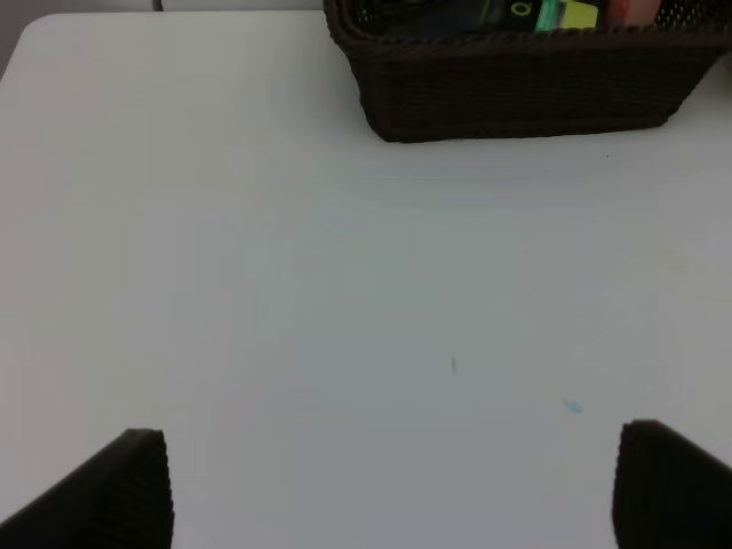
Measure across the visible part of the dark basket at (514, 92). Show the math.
Real size: about 24.5 cm
Edge pixels: (352, 70), (706, 70)
Apparent size = 706 - 352 = 354 px
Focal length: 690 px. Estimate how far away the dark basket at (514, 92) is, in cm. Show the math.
Depth = focal length * real size / apparent size = 690 * 24.5 / 354 = 47.8 cm
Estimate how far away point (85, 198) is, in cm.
49.7
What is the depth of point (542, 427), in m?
0.402
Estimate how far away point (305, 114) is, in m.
0.556
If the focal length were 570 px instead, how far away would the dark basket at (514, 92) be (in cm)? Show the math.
Depth = focal length * real size / apparent size = 570 * 24.5 / 354 = 39.4 cm
